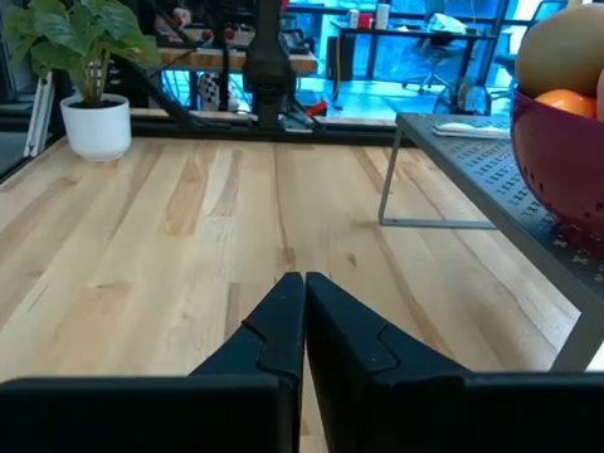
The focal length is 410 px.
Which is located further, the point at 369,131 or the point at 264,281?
the point at 369,131

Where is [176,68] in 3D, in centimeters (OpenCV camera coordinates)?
(-50.7, -63.9, 161.9)

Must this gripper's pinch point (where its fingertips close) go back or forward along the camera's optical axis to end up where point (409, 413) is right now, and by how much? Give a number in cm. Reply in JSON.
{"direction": "back", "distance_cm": 6.2}

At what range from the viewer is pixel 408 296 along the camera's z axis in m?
0.396

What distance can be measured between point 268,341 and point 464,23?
4.981 m

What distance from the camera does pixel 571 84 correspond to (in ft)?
0.693

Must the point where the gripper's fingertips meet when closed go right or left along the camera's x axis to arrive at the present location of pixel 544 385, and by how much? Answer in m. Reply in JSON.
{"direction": "right", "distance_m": 0.018}

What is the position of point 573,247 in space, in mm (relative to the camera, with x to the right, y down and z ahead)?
(144, 11, 227)

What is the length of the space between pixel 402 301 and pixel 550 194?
20.3 cm

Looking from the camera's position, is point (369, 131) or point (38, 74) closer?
point (38, 74)

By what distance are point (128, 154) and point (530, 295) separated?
580 millimetres

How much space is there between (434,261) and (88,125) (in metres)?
0.495

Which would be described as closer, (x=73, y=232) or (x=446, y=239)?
(x=73, y=232)

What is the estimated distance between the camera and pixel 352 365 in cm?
6.7

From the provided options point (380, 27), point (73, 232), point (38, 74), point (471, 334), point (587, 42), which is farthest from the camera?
point (380, 27)

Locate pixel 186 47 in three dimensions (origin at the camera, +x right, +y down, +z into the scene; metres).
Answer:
(-0.477, -0.742, 1.657)

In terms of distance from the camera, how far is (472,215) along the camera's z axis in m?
0.554

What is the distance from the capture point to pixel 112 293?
14.05 inches

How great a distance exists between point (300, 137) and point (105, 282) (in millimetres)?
472

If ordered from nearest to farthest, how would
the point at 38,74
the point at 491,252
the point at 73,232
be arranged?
the point at 73,232
the point at 491,252
the point at 38,74

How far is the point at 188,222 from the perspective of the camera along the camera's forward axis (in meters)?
0.477

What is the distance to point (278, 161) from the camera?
66.7 centimetres

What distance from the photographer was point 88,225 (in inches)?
17.63

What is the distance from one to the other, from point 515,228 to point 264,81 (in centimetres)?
54.1

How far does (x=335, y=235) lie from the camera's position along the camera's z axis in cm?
47.9

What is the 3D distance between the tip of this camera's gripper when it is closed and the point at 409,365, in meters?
0.050

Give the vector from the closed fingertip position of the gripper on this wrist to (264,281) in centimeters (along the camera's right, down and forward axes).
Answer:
(-3.9, 3.5, 28.4)
